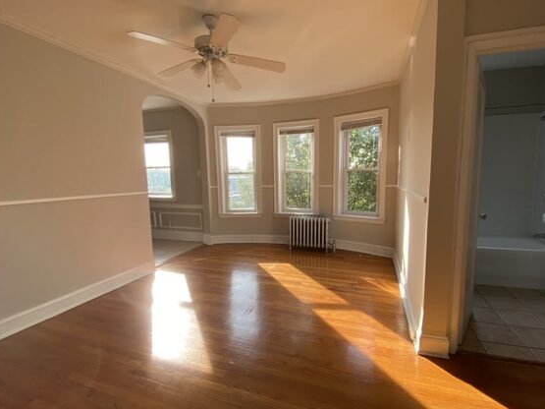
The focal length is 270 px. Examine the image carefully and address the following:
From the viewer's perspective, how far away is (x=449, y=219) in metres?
1.72

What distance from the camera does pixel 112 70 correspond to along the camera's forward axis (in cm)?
306

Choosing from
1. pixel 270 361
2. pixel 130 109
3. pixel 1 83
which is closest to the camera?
pixel 270 361

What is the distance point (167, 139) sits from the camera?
5.27 m

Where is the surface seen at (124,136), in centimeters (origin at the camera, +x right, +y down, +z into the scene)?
(-177, -82, 323)

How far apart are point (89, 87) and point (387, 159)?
12.5 ft

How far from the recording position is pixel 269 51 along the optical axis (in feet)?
9.03

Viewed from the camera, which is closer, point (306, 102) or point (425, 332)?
point (425, 332)

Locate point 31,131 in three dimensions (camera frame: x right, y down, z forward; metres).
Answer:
(-2.11, -0.64, 2.40)

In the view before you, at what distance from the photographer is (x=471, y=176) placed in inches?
68.5

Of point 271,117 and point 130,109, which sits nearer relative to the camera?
point 130,109

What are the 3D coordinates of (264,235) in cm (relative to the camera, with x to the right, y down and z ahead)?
(-14, 58, 505)

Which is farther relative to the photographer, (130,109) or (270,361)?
(130,109)

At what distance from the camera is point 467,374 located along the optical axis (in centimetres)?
165

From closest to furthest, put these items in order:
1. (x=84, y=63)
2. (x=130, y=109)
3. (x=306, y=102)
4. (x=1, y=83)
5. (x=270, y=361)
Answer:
(x=270, y=361), (x=1, y=83), (x=84, y=63), (x=130, y=109), (x=306, y=102)

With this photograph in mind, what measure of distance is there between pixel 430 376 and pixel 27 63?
3.91 meters

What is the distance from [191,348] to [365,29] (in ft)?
9.72

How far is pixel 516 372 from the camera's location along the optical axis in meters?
1.65

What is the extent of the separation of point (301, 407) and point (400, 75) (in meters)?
3.72

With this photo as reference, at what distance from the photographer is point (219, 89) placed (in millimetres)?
4017

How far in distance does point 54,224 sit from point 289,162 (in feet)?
11.1

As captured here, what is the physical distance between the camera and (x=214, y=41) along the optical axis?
6.90 ft

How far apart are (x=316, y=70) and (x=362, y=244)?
265 cm
